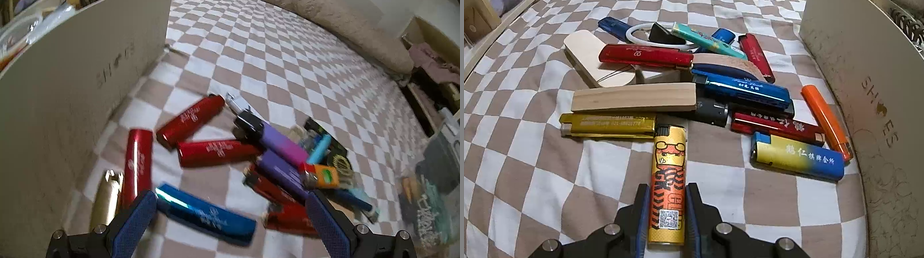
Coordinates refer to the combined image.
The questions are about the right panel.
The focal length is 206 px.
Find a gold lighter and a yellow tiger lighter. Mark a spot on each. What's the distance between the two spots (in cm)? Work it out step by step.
Gold lighter: at (608, 125), depth ≈ 14.4 cm
Yellow tiger lighter: at (668, 183), depth ≈ 11.6 cm
Difference across the image ≈ 5.5 cm
Depth difference = 14.4 - 11.6 = 2.8 cm
Straight-line distance = sqrt(difference across the image^2 + depth difference^2) = sqrt(5.5^2 + 2.8^2) = 6.2 cm
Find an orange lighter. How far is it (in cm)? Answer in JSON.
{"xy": [827, 118], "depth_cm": 13.9}
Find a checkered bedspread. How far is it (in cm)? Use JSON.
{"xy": [534, 170], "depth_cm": 13.6}
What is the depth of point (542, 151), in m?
0.143
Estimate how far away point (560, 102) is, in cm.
16.3
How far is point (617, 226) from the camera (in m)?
0.079
